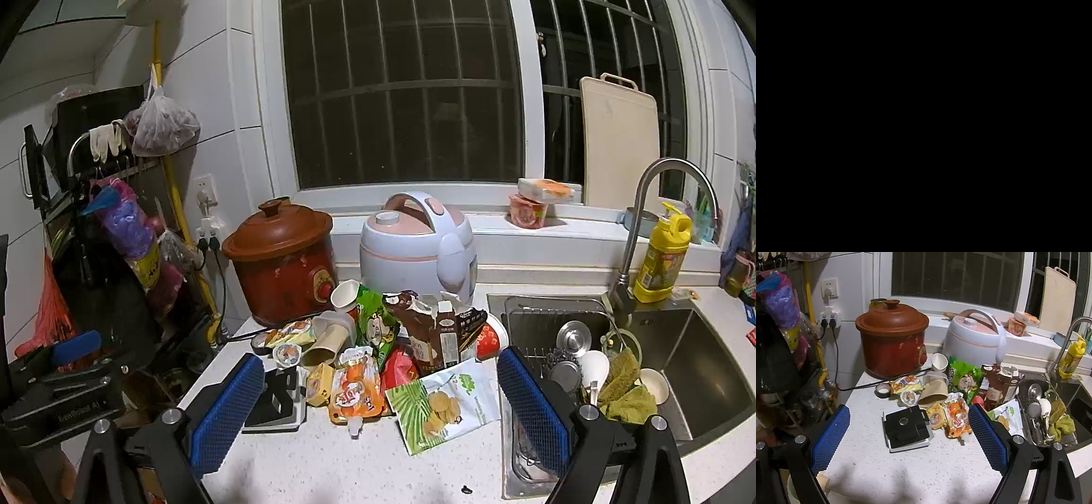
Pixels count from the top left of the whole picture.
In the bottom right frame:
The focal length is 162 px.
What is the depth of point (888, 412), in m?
0.418
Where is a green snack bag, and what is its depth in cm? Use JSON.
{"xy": [964, 379], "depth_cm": 41.8}
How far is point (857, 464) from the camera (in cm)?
28.6
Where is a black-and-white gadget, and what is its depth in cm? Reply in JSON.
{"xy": [906, 428], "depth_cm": 34.9}
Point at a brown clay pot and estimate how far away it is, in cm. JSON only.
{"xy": [892, 340], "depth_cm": 43.7}
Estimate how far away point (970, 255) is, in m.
0.554
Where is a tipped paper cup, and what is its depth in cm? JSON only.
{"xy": [934, 394], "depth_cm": 40.2}
